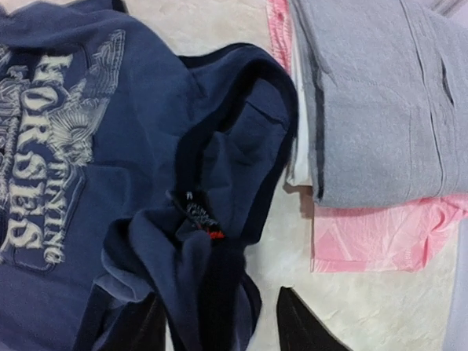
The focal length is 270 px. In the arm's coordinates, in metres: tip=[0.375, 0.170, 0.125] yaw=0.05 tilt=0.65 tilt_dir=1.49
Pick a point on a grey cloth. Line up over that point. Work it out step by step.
Grey cloth: at (385, 61)
Going straight down, the gripper lands at: (212, 276)
Gap right in the picture ≈ 0.141 m
Gap up in the picture ≈ 0.148 m
Picture right, in the arm's axes = (cos(yaw), sin(yaw)) = (cos(0.05), sin(0.05)) = (0.999, 0.050)
Picture up, in the arm's axes = (-sin(yaw), cos(yaw)) = (-0.050, 0.999)
Move = gap right × picture right + gap up × picture up = 0.141 × (0.999, 0.050) + 0.148 × (-0.050, 0.999) = (0.133, 0.155) m
New position = tip + move = (0.375, 0.170) + (0.133, 0.155) = (0.508, 0.325) m
Length of the move = √(0.133² + 0.155²) = 0.204 m
Lined up to begin with (within 0.02 m)? 0.204 ≥ 0.02, so no
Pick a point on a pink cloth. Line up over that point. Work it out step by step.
Pink cloth: at (399, 238)
Going straight down, the gripper lands at: (212, 276)
Gap right in the picture ≈ 0.185 m
Gap up in the picture ≈ 0.004 m
Picture right, in the arm's axes = (cos(yaw), sin(yaw)) = (cos(0.05), sin(0.05)) = (0.999, 0.050)
Picture up, in the arm's axes = (-sin(yaw), cos(yaw)) = (-0.050, 0.999)
Move = gap right × picture right + gap up × picture up = 0.185 × (0.999, 0.050) + 0.004 × (-0.050, 0.999) = (0.185, 0.013) m
New position = tip + move = (0.375, 0.170) + (0.185, 0.013) = (0.560, 0.183) m
Length of the move = √(0.185² + 0.013²) = 0.185 m
Lined up to begin with (within 0.02 m)? 0.185 ≥ 0.02, so no
